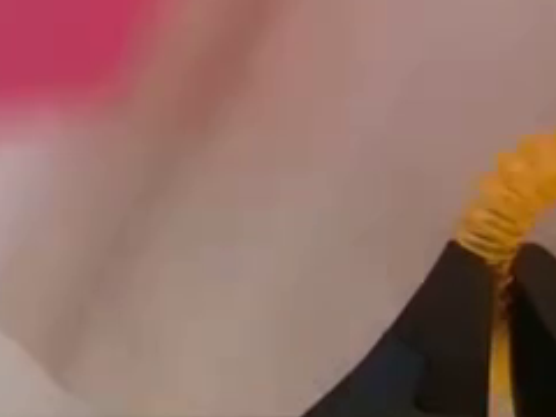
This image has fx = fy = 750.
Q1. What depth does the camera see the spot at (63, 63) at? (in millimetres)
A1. 160

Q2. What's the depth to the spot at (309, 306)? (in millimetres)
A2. 146

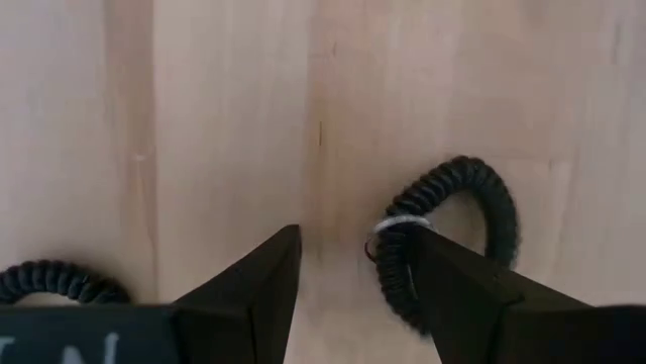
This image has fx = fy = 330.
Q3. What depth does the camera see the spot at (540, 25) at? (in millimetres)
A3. 100

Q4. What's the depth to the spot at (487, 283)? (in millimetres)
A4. 66

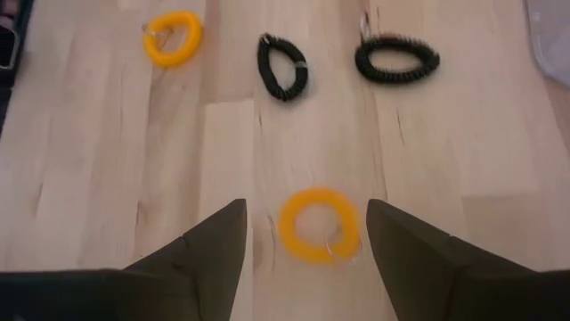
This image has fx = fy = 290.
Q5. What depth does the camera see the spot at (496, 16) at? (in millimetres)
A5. 216

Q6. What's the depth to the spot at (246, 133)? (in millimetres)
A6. 223

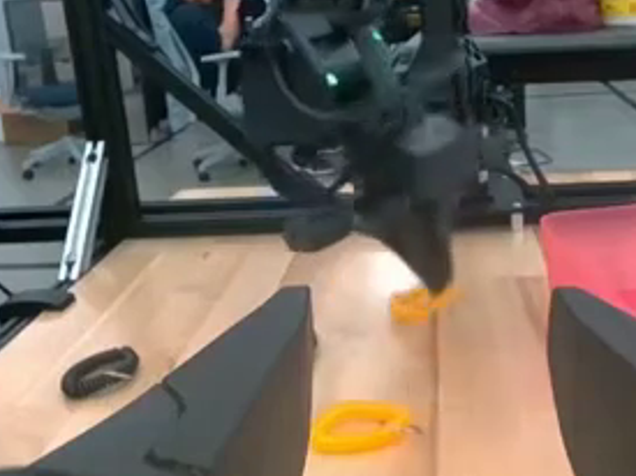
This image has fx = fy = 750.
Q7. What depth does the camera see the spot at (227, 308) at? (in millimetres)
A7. 624

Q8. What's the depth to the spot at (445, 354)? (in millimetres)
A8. 516

